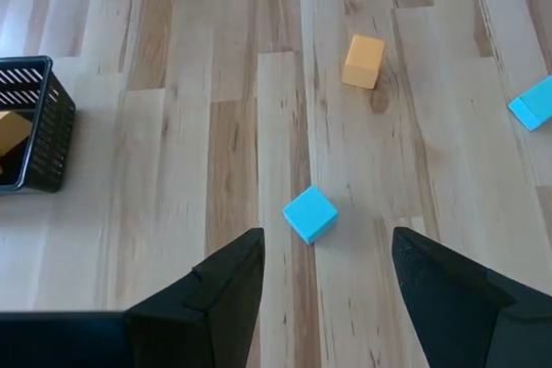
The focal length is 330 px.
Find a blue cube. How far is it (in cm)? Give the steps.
Location: (309, 214)
Edges: (296, 197), (325, 232)
Apparent span = √((325 − 296)² + (232 − 197)²) = 45 px
Physical span ≈ 3.3 cm
Depth = focal length × physical span ÷ apparent span = 330 × 3.3 ÷ 45 = 24.2 cm
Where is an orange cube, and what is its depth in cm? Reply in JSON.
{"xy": [363, 61], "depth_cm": 27.5}
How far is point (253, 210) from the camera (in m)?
0.272
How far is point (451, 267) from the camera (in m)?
0.075
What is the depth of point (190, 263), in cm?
26.2
